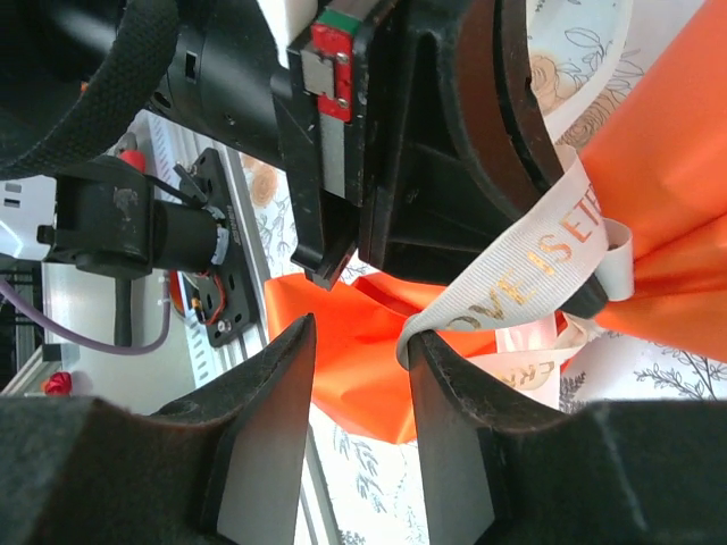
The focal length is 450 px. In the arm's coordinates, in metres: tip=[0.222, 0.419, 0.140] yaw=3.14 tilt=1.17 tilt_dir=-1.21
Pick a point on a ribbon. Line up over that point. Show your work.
Ribbon: at (534, 268)
Spot straight below the gripper: (466, 333)
Error right in the image ≈ 0.056 m
Error up in the image ≈ 0.015 m
Image right, in the arm's axes = (cos(yaw), sin(yaw)) = (cos(3.14), sin(3.14)) = (-1.000, 0.002)
Image up, in the arm's axes = (-sin(yaw), cos(yaw)) = (-0.002, -1.000)
Move = error right × image right + error up × image up = 0.056 × (-1.000, 0.002) + 0.015 × (-0.002, -1.000) = (-0.056, -0.015) m
Target = tip + move = (0.222, 0.419) + (-0.056, -0.015) = (0.166, 0.404) m
Length of the move = √((-0.056)² + (-0.015)²) = 0.058 m
Lined up already (within 0.02 m)? 0.058 ≥ 0.02, so no
